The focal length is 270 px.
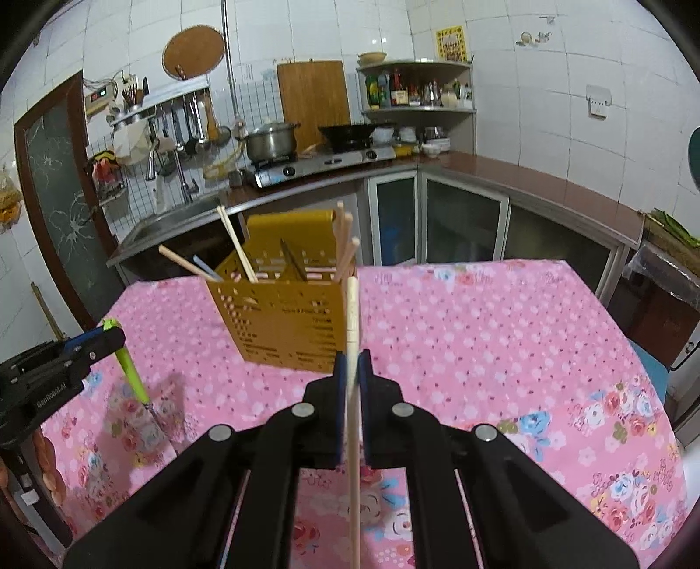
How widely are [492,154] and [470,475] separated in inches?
71.12

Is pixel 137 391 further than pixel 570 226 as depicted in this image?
No

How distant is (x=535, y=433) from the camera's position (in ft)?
0.661

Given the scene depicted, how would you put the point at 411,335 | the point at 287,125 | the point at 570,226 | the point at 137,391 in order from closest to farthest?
the point at 137,391
the point at 411,335
the point at 570,226
the point at 287,125

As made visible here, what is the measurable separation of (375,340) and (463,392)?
13.0cm

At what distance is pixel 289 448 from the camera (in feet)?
0.202

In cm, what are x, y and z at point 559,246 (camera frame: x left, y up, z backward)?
(-79.4, 15.6, -79.4)

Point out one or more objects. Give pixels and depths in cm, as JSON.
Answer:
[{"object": "wooden chopstick", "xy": [352, 315], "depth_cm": 13.7}, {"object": "fork", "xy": [131, 377], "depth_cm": 16.2}]

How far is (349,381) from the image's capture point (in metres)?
0.114

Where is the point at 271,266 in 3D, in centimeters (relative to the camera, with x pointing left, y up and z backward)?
(9.9, 2.7, -32.6)

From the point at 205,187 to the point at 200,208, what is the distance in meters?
0.327

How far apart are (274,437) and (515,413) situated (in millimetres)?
272

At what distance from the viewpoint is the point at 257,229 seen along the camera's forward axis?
0.298 m

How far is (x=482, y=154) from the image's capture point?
144.6 cm

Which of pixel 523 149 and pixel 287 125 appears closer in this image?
pixel 287 125

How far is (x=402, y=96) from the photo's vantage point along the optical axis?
134.0 centimetres

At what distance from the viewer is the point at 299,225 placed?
11.35 inches

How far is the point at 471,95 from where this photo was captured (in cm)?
125.1
